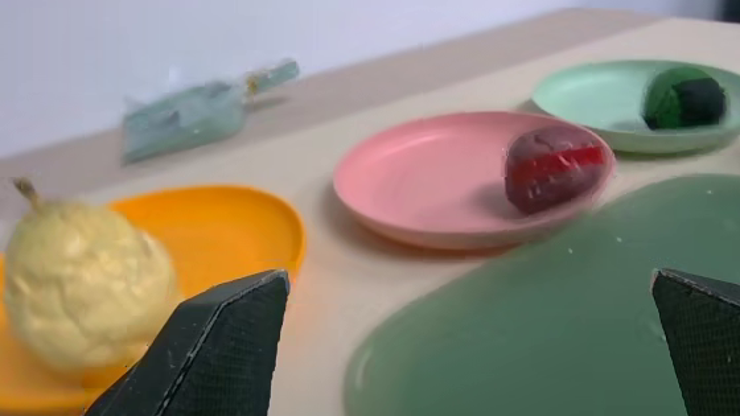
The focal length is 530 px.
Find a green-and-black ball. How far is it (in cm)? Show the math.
Position in the image: (685, 98)
Endpoints: (684, 66), (684, 127)
Size in pixels = 127 − 66 = 61 px
True size ≈ 4.6 cm
Distance from the camera = focal length × true size ÷ size in pixels = 530 × 4.6 ÷ 61 = 40.0 cm
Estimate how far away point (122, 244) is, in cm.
22.6
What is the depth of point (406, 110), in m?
0.526
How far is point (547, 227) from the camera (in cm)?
30.7
